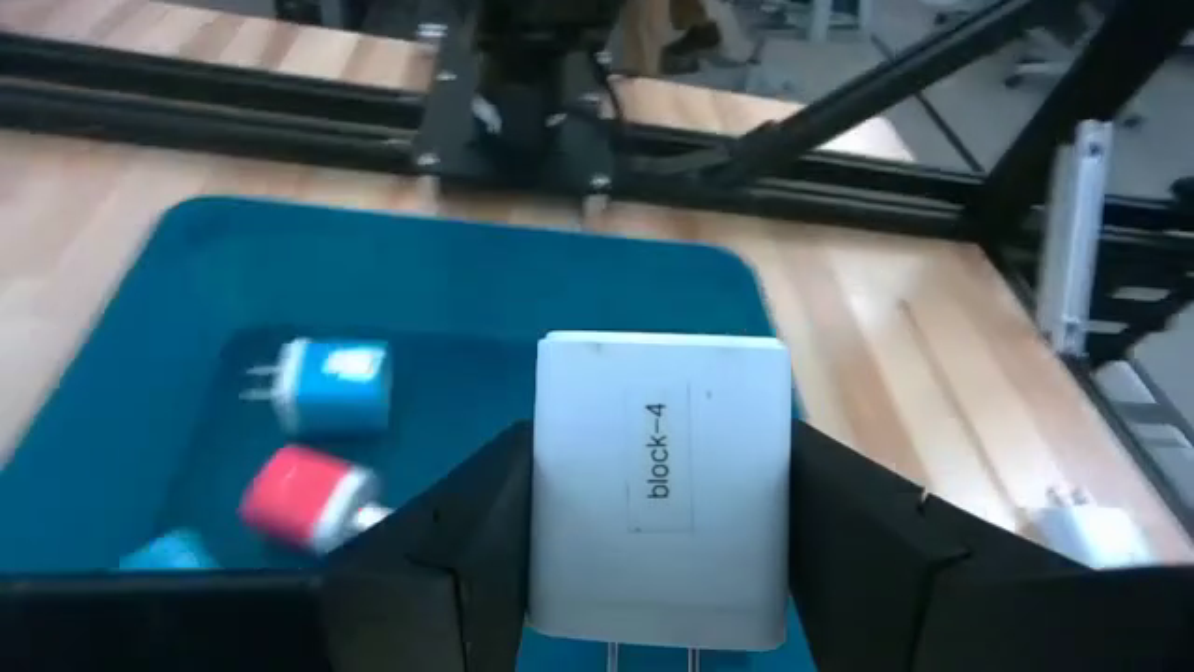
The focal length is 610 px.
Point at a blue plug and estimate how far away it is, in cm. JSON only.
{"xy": [329, 391], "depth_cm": 24.7}
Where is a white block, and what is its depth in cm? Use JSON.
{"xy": [661, 404], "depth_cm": 9.2}
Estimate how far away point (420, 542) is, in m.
0.063
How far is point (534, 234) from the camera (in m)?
0.282
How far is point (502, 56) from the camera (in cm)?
35.4
